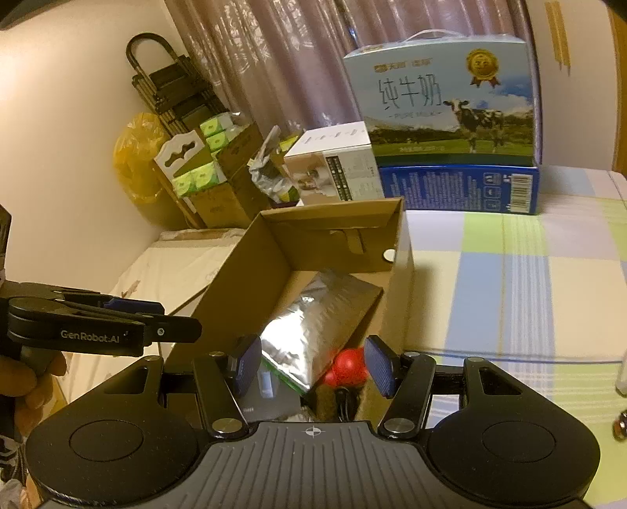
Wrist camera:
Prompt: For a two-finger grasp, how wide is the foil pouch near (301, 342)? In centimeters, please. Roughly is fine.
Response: I'd put it at 8 centimeters.

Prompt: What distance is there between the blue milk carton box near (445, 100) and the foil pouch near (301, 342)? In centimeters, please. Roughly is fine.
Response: About 38 centimeters.

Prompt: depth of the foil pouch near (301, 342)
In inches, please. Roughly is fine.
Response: Maybe 12 inches.

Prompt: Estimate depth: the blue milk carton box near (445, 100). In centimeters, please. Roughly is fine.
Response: The blue milk carton box near (445, 100) sits about 34 centimeters away.

